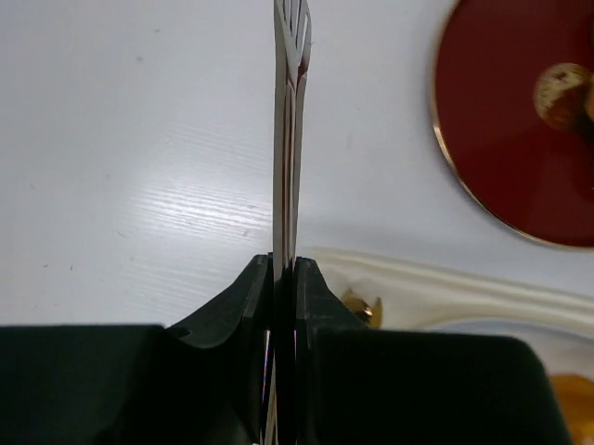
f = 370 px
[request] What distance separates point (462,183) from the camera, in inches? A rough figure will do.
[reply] The depth is 13 in.
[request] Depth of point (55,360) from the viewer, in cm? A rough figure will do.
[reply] The depth is 3 cm.
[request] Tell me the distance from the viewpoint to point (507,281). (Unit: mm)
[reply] About 351 mm from the camera.
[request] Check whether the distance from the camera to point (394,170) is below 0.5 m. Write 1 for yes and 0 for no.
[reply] 1
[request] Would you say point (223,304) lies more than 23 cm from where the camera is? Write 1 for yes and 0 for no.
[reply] 0
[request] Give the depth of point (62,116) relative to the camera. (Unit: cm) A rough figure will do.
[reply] The camera is 34 cm from point (62,116).
